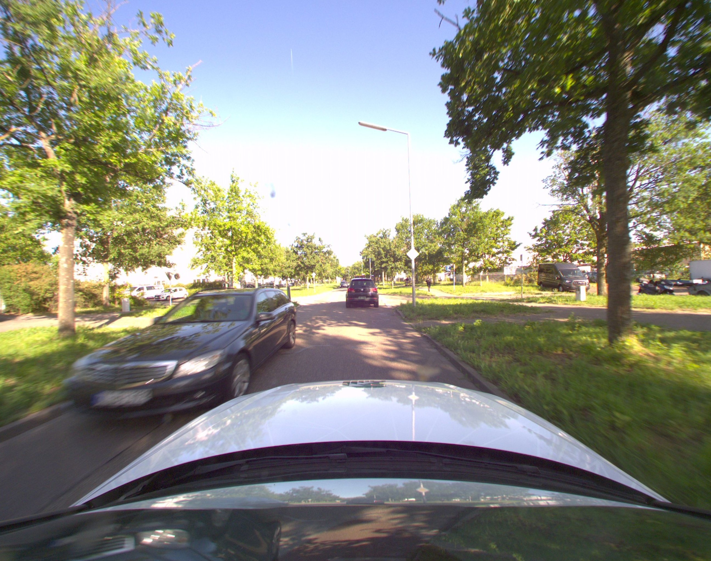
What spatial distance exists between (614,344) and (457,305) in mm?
7725

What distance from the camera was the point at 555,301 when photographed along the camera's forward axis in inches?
495

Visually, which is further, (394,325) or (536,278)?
(536,278)

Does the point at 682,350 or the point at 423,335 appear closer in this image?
the point at 682,350

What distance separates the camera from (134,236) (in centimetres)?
1721

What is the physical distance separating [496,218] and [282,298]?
3506 cm

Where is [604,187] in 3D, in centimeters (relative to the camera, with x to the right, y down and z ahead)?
(399, -147, 435)

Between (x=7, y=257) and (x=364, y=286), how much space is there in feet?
78.2

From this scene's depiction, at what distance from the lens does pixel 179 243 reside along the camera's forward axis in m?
20.2

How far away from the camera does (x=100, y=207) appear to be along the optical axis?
8.02 meters

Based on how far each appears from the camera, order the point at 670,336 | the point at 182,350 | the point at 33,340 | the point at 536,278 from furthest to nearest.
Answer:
the point at 536,278 > the point at 33,340 > the point at 670,336 > the point at 182,350

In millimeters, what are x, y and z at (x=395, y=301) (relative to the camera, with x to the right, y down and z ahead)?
(2417, 1556, 18359)

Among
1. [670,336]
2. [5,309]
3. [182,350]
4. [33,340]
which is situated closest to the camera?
[182,350]

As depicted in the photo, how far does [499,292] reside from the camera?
81.9 ft

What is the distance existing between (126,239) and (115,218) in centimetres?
1269

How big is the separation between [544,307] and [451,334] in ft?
21.0

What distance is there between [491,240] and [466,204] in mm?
30584

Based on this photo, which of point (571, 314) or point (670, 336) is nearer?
point (670, 336)

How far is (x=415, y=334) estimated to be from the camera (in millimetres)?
7437

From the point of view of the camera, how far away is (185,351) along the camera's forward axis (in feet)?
11.6

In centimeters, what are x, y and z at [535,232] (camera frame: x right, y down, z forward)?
(2090, -542, 3178)

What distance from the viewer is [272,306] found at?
5120 millimetres

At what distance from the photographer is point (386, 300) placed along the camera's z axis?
19.9m
